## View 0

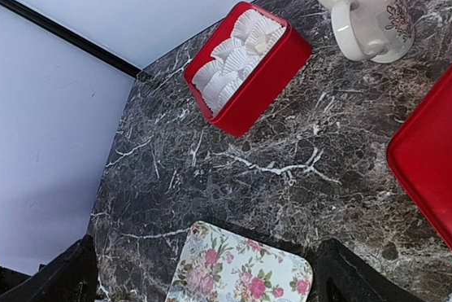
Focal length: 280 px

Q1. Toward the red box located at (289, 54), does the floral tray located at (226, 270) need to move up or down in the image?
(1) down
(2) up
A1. 2

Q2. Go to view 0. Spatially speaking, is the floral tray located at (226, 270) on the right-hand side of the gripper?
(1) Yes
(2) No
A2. 1

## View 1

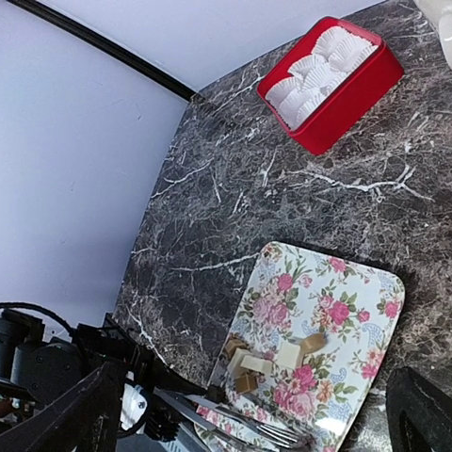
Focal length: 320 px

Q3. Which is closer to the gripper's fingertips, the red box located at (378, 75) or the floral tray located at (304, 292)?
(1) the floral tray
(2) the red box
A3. 1

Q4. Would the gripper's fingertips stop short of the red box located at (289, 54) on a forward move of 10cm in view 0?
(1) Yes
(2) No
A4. 1

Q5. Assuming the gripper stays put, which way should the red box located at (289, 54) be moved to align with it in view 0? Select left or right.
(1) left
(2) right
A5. 1

